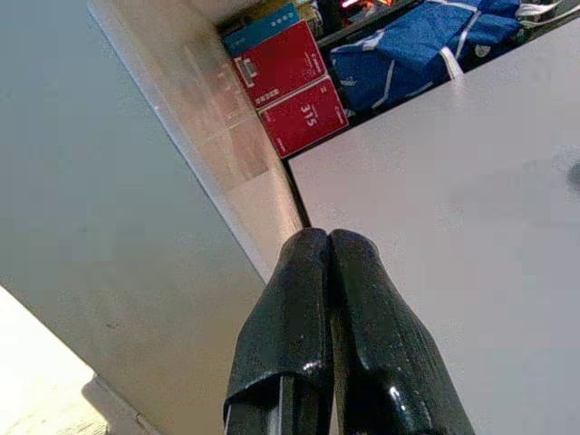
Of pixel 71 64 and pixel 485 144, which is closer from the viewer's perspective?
pixel 71 64

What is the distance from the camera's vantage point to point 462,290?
266 millimetres

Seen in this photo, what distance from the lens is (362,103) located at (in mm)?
740

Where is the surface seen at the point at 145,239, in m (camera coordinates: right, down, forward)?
(-0.053, 0.008, 0.131)

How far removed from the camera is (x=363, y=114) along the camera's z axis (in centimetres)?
74.0

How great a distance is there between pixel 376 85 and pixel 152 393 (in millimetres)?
676

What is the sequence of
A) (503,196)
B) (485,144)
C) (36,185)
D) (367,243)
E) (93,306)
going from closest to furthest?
(367,243) → (36,185) → (93,306) → (503,196) → (485,144)

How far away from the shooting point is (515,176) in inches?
13.81

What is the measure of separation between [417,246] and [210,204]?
0.811 ft

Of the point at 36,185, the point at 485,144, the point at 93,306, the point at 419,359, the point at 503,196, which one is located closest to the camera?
the point at 419,359

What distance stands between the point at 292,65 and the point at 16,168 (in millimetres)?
622

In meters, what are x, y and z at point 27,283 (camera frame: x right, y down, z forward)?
(-0.097, 0.024, 0.134)

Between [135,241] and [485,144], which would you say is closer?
[135,241]

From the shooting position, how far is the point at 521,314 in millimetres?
232

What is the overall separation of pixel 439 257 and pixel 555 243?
81 millimetres

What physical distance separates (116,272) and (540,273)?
0.858ft

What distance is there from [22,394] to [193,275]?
0.212 metres

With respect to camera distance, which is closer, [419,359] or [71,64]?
[419,359]

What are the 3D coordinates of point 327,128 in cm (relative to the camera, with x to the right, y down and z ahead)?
(6.8, -17.3, 72.2)

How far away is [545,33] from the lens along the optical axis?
0.672 m

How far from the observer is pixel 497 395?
198 mm

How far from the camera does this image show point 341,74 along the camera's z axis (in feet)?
2.381

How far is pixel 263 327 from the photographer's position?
0.064 meters
